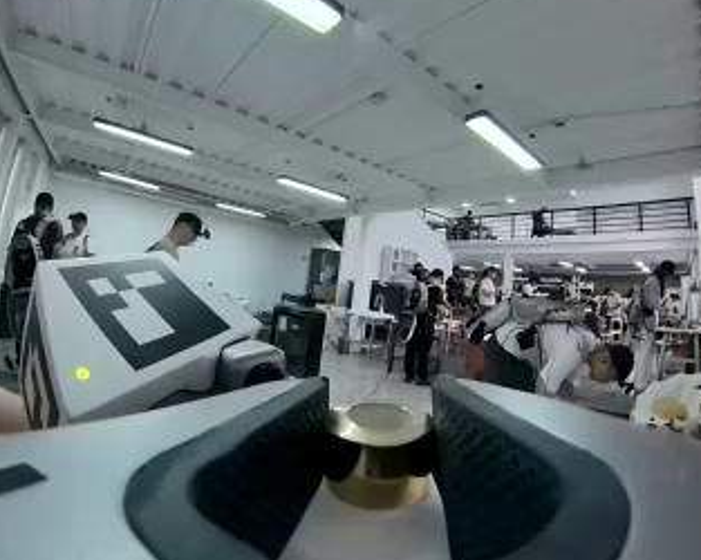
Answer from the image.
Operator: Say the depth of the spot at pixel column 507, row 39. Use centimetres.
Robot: 166.7 centimetres
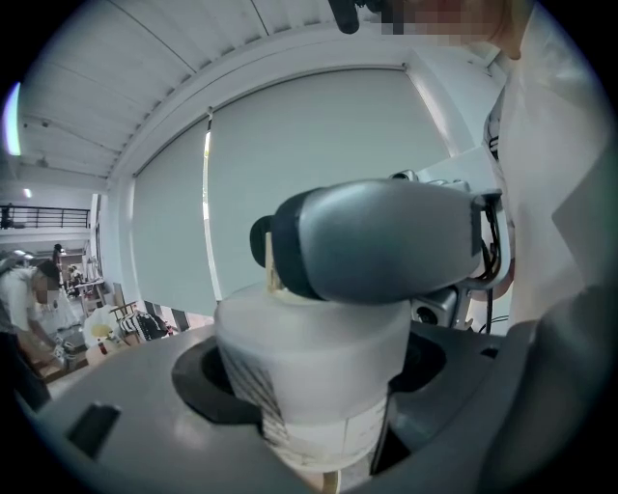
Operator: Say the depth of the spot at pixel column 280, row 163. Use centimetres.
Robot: 87.5 centimetres
